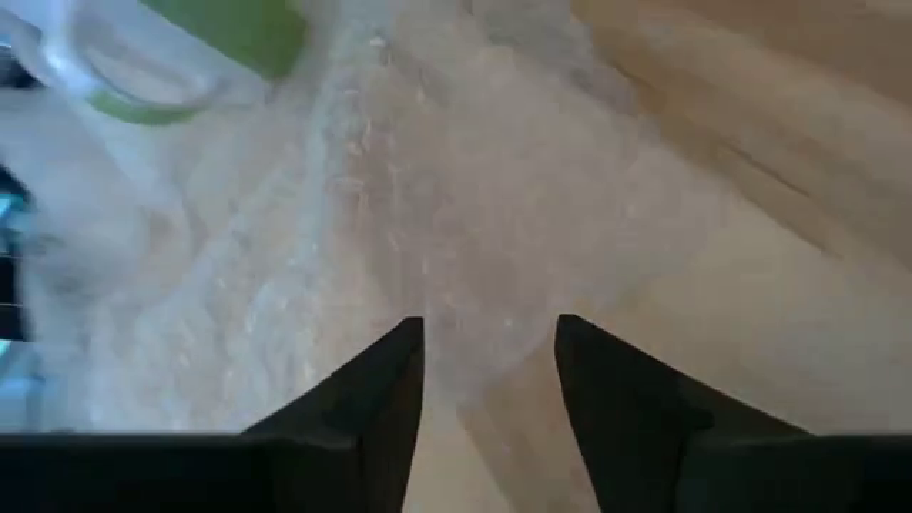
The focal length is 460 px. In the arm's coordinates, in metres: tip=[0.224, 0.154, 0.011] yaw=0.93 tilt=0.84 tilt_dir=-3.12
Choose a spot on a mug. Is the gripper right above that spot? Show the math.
Mug: at (230, 34)
Going straight down, the gripper lands at: (545, 344)
Error right in the image ≈ -0.139 m
Error up in the image ≈ 0.148 m
Image right, in the arm's axes = (cos(yaw), sin(yaw)) = (cos(0.93), sin(0.93)) = (0.598, 0.802)
Image up, in the arm's axes = (-sin(yaw), cos(yaw)) = (-0.802, 0.598)
Move = error right × image right + error up × image up = -0.139 × (0.598, 0.802) + 0.148 × (-0.802, 0.598) = (-0.202, -0.023) m
Target = tip + move = (0.224, 0.154) + (-0.202, -0.023) = (0.022, 0.131) m
Length of the move = √((-0.202)² + (-0.023)²) = 0.203 m
Lined up (within 0.02 m)? 0.203 ≥ 0.02, so no
